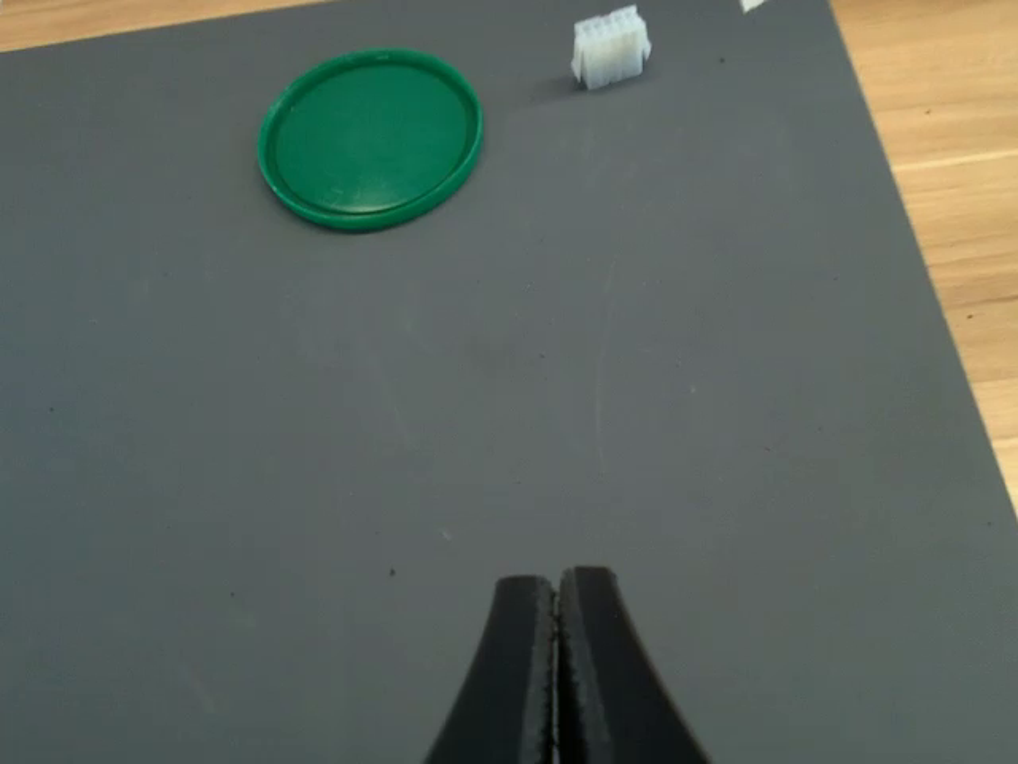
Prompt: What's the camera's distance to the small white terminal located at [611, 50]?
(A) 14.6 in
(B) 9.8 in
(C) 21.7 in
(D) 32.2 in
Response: (A)

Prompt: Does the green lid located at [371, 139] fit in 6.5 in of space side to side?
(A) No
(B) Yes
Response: (B)

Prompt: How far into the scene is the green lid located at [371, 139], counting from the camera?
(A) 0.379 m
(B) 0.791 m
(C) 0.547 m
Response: (A)

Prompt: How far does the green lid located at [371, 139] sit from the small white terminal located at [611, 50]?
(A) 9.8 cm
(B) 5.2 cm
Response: (A)

